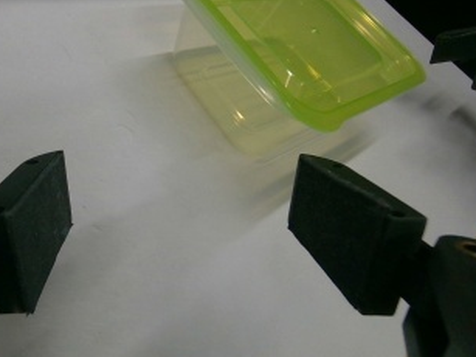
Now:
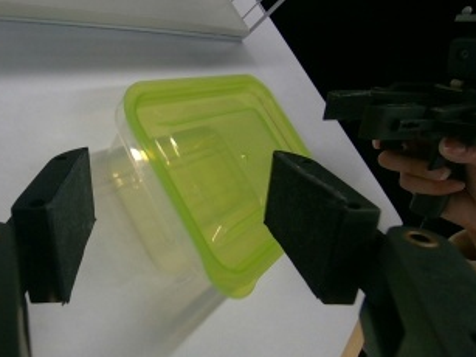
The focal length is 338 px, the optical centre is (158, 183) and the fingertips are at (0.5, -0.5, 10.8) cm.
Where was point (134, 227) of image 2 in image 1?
[208, 113]
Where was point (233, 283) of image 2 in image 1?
[321, 121]
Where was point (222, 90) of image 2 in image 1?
out of view
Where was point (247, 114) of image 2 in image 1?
[312, 0]
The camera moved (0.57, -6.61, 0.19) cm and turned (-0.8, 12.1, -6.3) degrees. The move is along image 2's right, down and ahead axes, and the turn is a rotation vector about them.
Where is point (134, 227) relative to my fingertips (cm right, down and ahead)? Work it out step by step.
In image 1: (208, 113)
Lens distortion: small
Corrected for the turn = (208, 113) rotated by (0.8, -12.1, 6.3) degrees = (144, 111)
Disparity in y = 111 - 227 = -116 px
Pixels from centre = 111 - 183 = -72 px
Depth = (focal length * move down - pixels from centre * move ahead) / disparity = (338 * (-6.61) - (-72) * 0.19) / (-116) = (-2234.18 - (-13.68)) / (-116) = -2220.5 / (-116) = 19.1 cm
Right of the camera = (x - centre x) * depth / focal length = (134 - 158) * 19.1 / 338 = -1.4 cm
Down from the camera = (y - centre y) * depth / focal length = (227 - 183) * 19.1 / 338 = 2.5 cm
From the fingertips = (right, down, depth) - fingertips = (-1.4, 2.5, 19.1) - (0.5, -0.5, 10.8) = (-1.9, 3.0, 8.3) cm
Would the fingertips close on that exact spot? no
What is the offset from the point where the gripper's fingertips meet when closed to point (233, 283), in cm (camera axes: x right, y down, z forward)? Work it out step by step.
In image 1: (321, 121)
Lens distortion: small
Corrected for the turn = (321, 121) rotated by (0.8, -12.1, 6.3) degrees = (246, 134)
Disparity in y = 134 - 283 = -149 px
Pixels from centre = 134 - 183 = -49 px
Depth = (focal length * move down - pixels from centre * move ahead) / disparity = (338 * (-6.61) - (-49) * 0.19) / (-149) = (-2234.18 - (-9.31)) / (-149) = -2224.87 / (-149) = 14.9 cm
Right of the camera = (x - centre x) * depth / focal length = (233 - 158) * 14.9 / 338 = 3.3 cm
Down from the camera = (y - centre y) * depth / focal length = (283 - 183) * 14.9 / 338 = 4.4 cm
From the fingertips = (right, down, depth) - fingertips = (3.3, 4.4, 14.9) - (0.5, -0.5, 10.8) = (2.8, 4.9, 4.1) cm
Would the fingertips close on that exact spot? no
